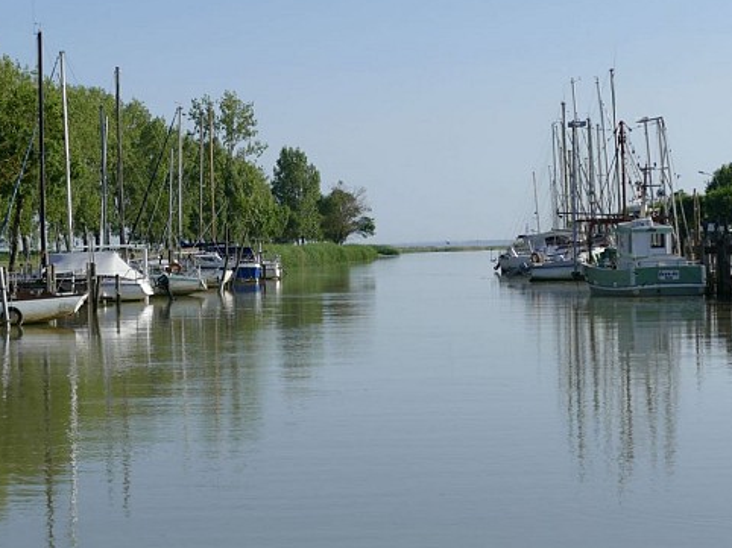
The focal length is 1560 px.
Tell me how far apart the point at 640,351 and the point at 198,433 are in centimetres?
1772

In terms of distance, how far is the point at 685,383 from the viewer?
30.5m

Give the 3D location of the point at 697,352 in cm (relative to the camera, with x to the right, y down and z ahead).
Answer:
(794, 189, 3766)

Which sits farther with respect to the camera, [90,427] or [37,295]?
[37,295]

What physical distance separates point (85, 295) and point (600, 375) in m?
26.5

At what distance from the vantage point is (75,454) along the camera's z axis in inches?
837

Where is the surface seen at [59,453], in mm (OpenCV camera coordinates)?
(-4218, 2471, 21420)

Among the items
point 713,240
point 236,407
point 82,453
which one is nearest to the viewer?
point 82,453

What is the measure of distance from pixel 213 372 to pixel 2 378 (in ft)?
14.8

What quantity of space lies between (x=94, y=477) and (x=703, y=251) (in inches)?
2170

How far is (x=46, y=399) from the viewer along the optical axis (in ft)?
93.5

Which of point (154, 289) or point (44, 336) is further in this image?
point (154, 289)

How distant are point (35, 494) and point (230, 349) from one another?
22.5m

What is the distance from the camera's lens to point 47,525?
16.4 meters

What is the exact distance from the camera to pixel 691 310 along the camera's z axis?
2243 inches

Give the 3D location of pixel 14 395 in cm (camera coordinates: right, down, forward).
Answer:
(-667, 231, 2945)

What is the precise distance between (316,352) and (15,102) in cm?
4166

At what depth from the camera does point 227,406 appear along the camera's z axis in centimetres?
2697

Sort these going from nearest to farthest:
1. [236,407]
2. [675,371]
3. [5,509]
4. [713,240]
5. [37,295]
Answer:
[5,509]
[236,407]
[675,371]
[37,295]
[713,240]

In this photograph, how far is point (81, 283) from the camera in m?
63.0

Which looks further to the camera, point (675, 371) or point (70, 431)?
point (675, 371)

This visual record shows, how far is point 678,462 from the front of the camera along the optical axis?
20.1 metres

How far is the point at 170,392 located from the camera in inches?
1165
